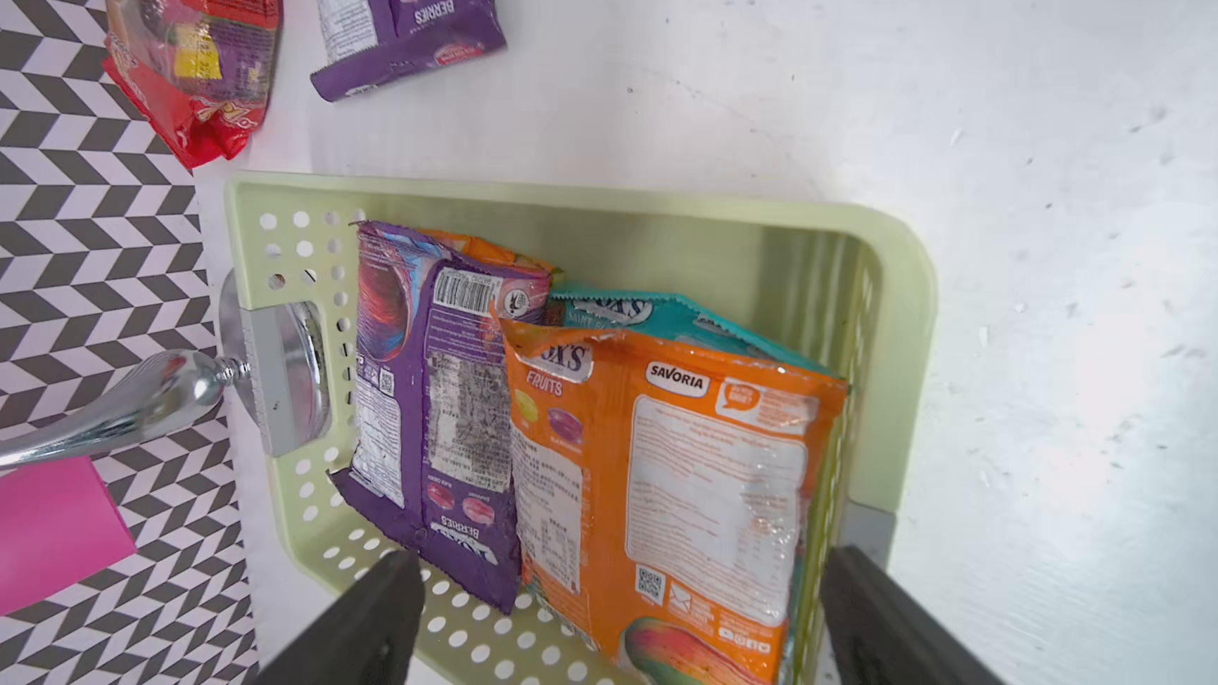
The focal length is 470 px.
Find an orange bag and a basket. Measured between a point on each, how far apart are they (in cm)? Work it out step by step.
Orange bag: at (668, 440), depth ≈ 15.4 cm
Basket: at (818, 273), depth ≈ 18.0 cm
Gap in the image plane ≈ 8.0 cm
Depth gap = 18.0 - 15.4 = 2.6 cm
Straight-line distance = √(gap in the image plane² + depth gap²) = √(8.0² + 2.6²) = 8.4 cm
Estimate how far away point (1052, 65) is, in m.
0.14
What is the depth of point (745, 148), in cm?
18.6
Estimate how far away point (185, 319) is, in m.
0.45
